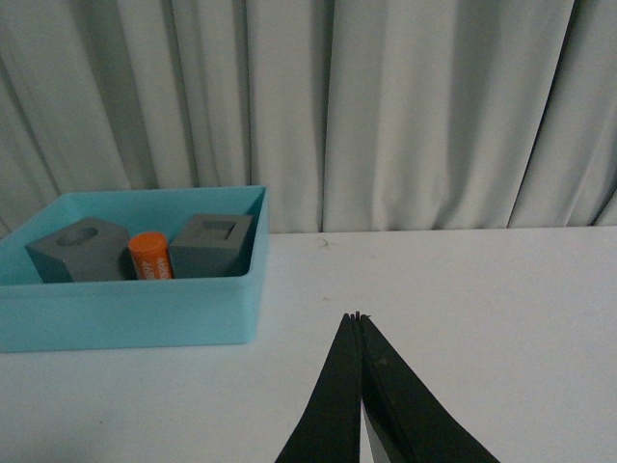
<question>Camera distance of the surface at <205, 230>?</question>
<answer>0.525 metres</answer>
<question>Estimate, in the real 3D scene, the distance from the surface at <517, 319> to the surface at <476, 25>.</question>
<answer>0.391 metres</answer>
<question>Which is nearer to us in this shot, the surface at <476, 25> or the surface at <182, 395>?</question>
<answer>the surface at <182, 395></answer>
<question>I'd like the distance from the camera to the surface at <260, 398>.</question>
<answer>0.394 metres</answer>
